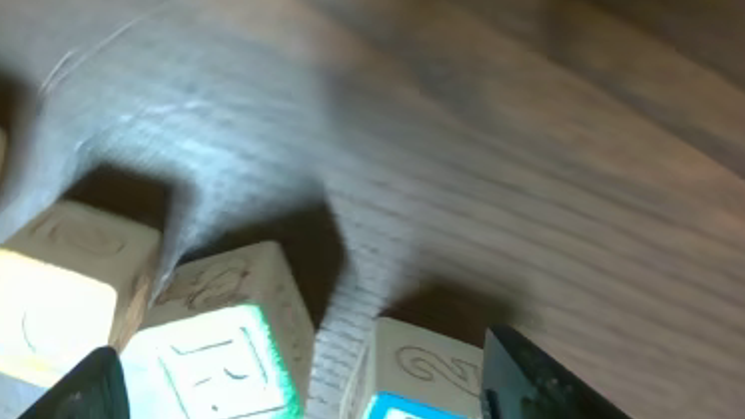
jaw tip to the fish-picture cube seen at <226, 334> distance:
4.2 centimeters
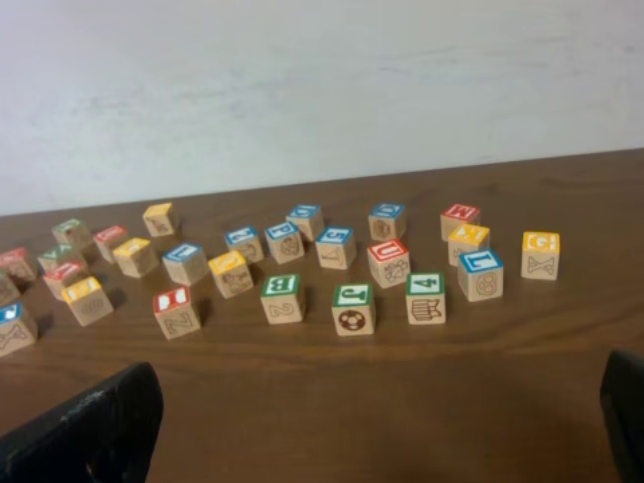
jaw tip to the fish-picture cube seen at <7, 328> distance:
42.7 centimeters
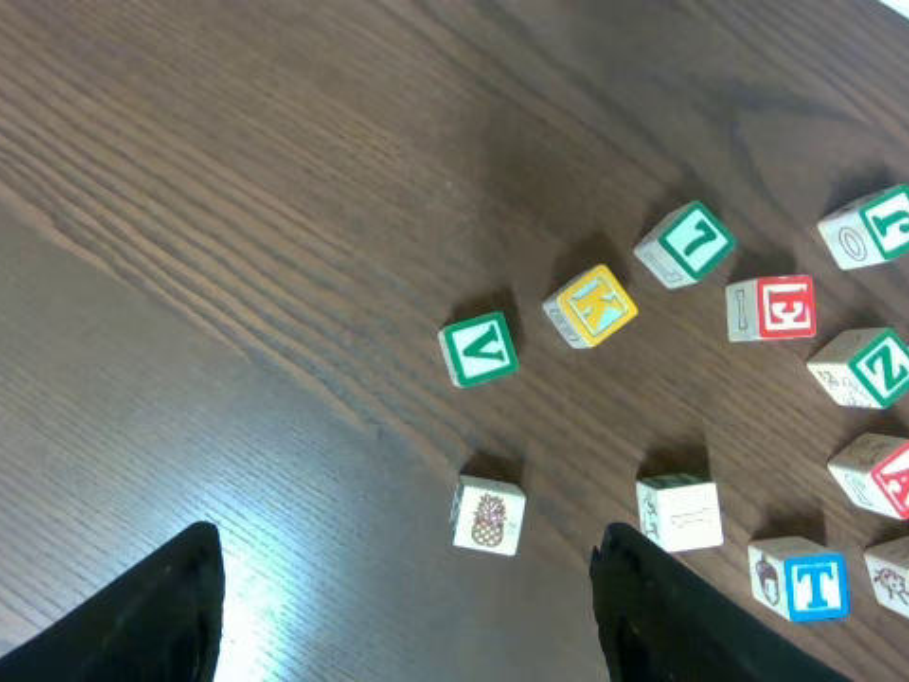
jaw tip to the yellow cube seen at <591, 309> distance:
22.7 centimeters
